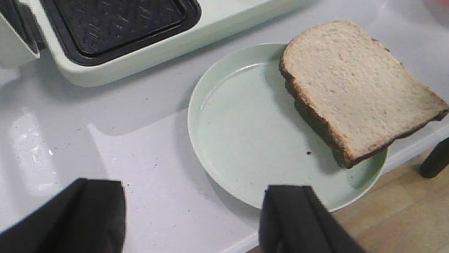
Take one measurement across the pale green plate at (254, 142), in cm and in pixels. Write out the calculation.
True size ~ 17.6 cm
Opposite edges: (208, 70), (340, 207)
Apparent size = sqrt((340 - 208)**2 + (207 - 70)**2) = 190 px
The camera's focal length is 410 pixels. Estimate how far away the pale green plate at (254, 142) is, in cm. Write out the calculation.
Depth = focal length * true size / apparent size = 410 * 17.6 / 190 = 38.0 cm
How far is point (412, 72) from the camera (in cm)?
43.7
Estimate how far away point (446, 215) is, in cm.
113.2
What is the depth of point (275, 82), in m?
0.422
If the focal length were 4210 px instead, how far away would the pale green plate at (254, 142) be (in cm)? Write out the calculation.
Depth = focal length * true size / apparent size = 4210 * 17.6 / 190 = 390.0 cm
